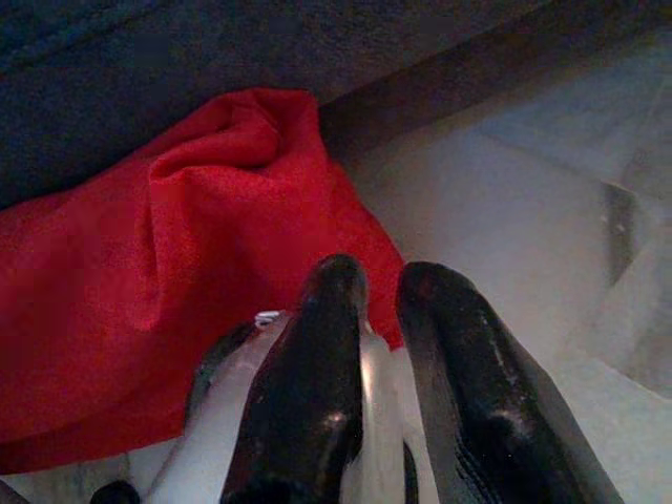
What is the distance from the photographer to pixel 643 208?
431mm

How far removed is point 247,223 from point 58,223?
0.090 metres

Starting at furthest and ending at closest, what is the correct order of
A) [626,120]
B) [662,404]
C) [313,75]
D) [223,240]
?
[626,120] > [662,404] > [313,75] > [223,240]

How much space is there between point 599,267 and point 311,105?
1.188ft

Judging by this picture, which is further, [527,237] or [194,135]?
[527,237]

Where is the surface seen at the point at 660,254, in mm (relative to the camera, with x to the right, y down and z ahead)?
(325, 8, 423)

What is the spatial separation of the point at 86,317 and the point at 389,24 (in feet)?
0.674

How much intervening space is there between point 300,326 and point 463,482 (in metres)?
0.034

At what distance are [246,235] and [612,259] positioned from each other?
39.8 centimetres

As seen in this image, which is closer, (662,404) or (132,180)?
(132,180)

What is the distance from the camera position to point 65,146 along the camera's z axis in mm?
202

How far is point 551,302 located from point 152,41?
0.418m

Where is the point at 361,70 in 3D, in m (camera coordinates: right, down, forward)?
(0.014, -0.097, 0.232)

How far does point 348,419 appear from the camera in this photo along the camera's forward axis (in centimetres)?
5.7

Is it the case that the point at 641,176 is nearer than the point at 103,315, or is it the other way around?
the point at 103,315

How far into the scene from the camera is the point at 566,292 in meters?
0.431

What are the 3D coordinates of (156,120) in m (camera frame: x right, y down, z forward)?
(-0.087, -0.062, 0.205)

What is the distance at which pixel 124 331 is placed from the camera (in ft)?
0.669

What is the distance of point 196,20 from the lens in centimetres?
16.8

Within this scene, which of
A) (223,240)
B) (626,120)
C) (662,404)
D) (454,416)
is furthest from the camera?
(626,120)

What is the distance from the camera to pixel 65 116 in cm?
18.7

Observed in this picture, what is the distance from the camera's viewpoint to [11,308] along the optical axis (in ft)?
0.696

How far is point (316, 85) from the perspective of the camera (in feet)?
0.742
